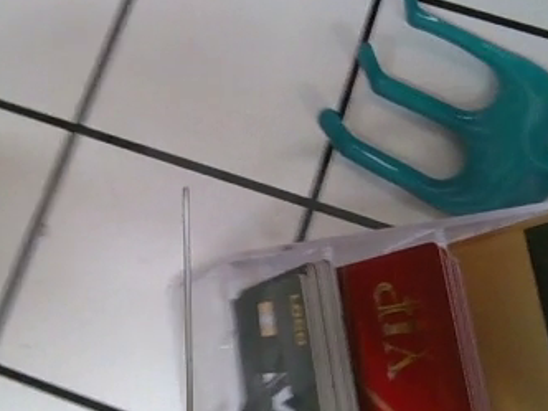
the surface at [152, 398] minus the surface at [535, 324] depth	4.6 centimeters
